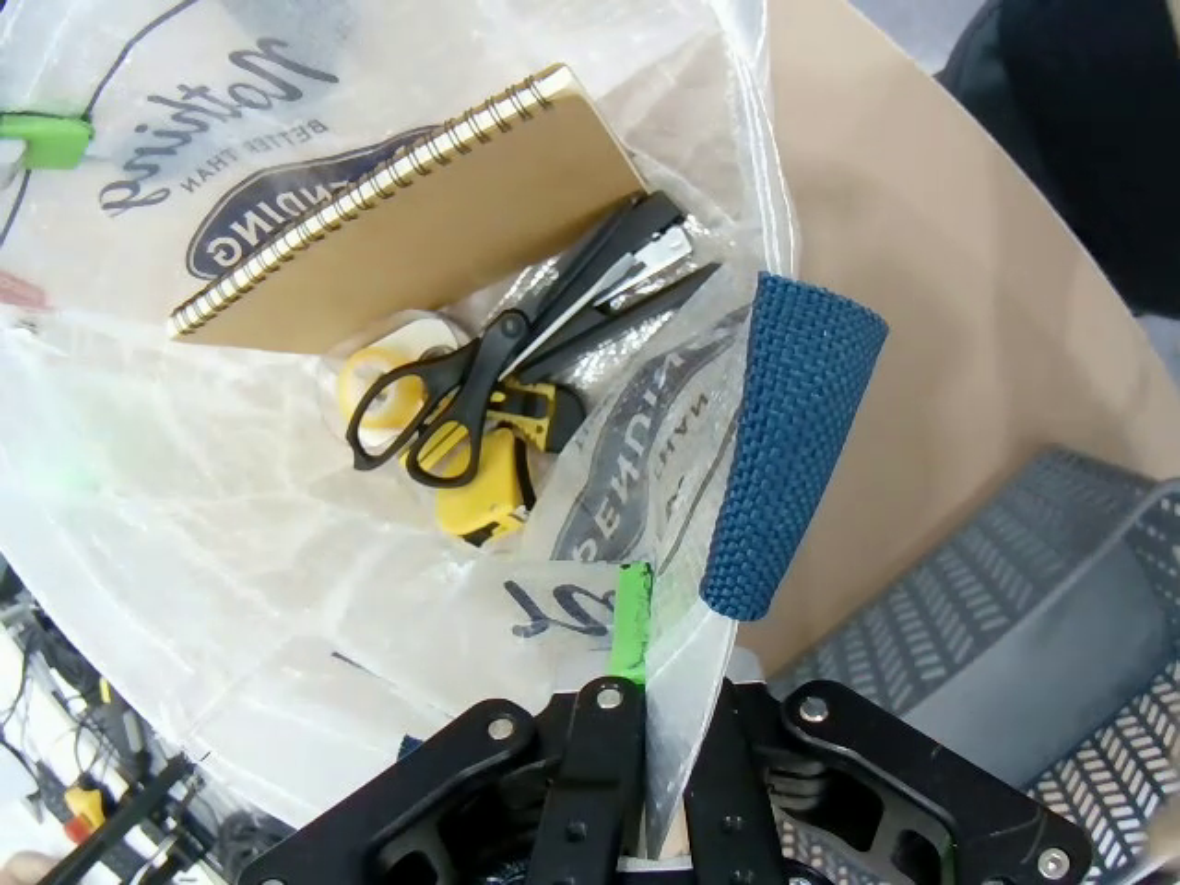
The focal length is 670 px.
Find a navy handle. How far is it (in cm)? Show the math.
Pixel: (786, 443)
Opposite edges: (721, 614), (828, 292)
Span in the image = √((828 - 721)² + (614 - 292)²) = 339 px
Physical span ≈ 5.3 cm
Distance = focal length × physical span / span in the image = 670 × 5.3 / 339 = 10.5 cm
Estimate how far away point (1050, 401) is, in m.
0.314
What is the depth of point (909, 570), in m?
0.352
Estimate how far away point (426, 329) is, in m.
0.330
